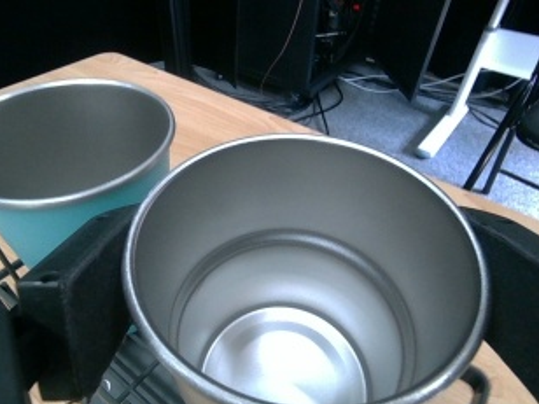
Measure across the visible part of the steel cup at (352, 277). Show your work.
Actual size ~ 7.2 cm
Endpoints: (123, 277), (487, 277)
Size in the image = 487 - 123 = 364 px
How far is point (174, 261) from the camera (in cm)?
9.9
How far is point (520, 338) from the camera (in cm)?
7.1
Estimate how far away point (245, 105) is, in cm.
48.5
